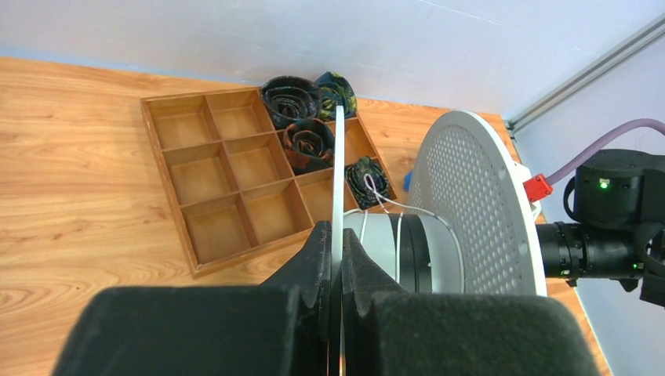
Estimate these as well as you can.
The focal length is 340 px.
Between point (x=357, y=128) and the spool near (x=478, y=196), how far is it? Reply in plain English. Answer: Going straight from the spool near (x=478, y=196) to point (x=357, y=128) covers 0.506 m.
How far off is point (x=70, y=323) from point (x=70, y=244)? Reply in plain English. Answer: Point (x=70, y=244) and point (x=70, y=323) sit about 0.092 m from each other.
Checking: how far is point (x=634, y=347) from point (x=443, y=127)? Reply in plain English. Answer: From point (x=634, y=347) to point (x=443, y=127) it is 0.873 m.
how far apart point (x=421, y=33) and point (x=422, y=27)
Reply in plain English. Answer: Straight-line distance, point (x=421, y=33) to point (x=422, y=27): 0.014 m.
